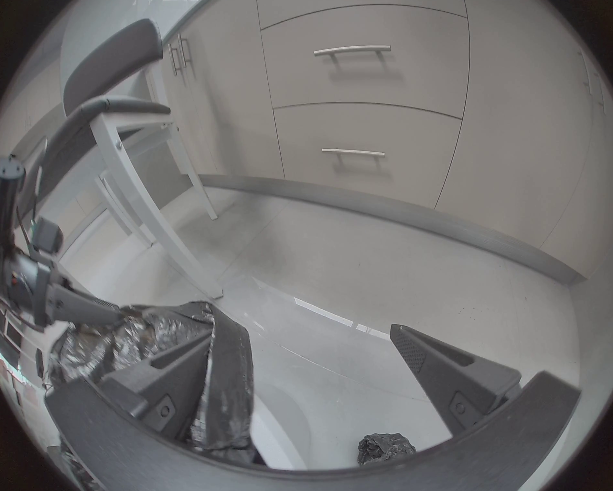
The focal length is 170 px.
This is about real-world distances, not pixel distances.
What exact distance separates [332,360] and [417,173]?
0.43 metres

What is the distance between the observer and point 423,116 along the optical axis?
23.7 centimetres

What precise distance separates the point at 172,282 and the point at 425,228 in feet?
2.63

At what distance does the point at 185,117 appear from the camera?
0.51 meters

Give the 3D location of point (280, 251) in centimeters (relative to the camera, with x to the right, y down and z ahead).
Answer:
(-7.4, 1.5, 46.6)

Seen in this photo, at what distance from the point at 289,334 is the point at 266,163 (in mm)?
503

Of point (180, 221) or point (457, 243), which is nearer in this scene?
point (457, 243)

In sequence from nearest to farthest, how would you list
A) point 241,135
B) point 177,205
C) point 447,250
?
point 447,250
point 241,135
point 177,205

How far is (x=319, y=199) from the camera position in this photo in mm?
600

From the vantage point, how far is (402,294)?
335 mm

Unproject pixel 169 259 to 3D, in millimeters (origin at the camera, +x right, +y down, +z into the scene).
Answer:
(-482, 50, 490)

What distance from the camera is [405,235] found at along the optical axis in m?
0.46

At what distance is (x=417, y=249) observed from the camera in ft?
1.36

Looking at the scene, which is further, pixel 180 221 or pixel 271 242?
pixel 180 221

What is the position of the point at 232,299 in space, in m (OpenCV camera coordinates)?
(-0.176, 0.130, 0.371)

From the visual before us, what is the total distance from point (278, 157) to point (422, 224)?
0.49 m

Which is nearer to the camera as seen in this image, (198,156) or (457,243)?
(457,243)

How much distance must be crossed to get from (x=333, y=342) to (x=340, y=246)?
0.25m

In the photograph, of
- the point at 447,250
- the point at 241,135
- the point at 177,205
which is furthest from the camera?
the point at 177,205

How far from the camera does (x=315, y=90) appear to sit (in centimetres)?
29.6

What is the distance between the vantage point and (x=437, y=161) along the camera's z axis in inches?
11.08

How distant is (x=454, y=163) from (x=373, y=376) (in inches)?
17.84

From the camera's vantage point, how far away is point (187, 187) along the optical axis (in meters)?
0.90
